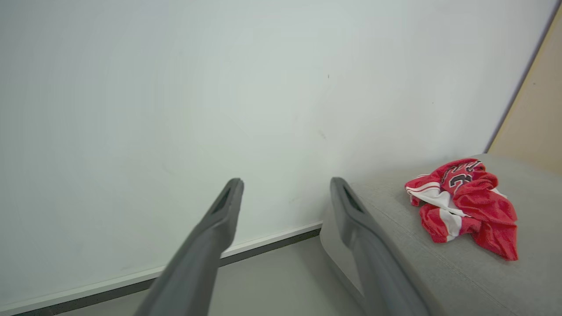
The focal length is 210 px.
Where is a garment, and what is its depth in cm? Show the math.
Pixel: (467, 209)
Opposite edges: (431, 236), (506, 198)
Span in pixels = sqrt((506 - 431)^2 + (236 - 198)^2) = 84 px
True span: about 16.9 cm
Depth = focal length * true span / span in pixels = 210 * 16.9 / 84 = 42.2 cm
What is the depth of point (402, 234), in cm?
46.9
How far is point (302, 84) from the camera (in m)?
0.55
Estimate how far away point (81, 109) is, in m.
0.36
